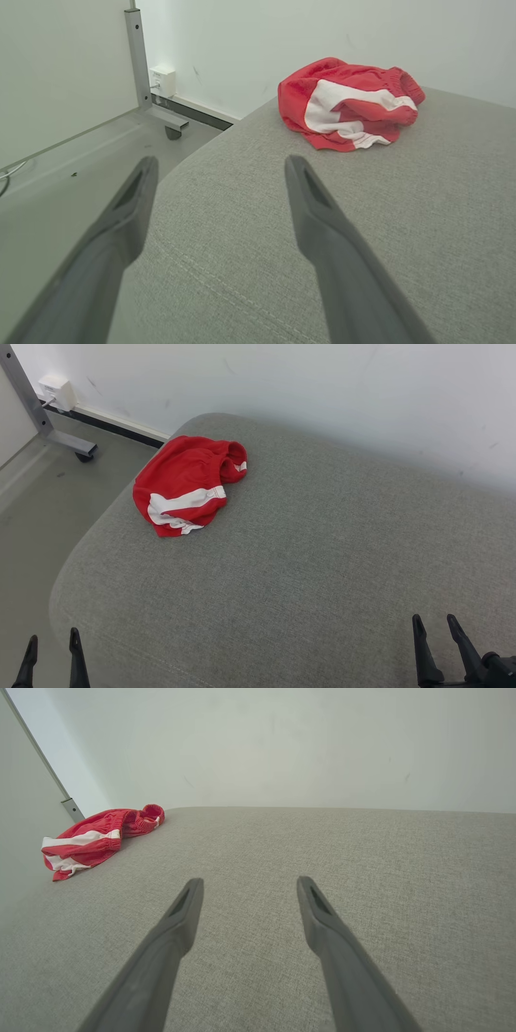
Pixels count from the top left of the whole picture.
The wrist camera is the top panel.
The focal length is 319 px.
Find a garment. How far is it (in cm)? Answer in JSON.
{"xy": [349, 103], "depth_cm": 32.6}
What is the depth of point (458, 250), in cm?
24.0
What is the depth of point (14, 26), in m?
0.691
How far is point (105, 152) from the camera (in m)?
0.992
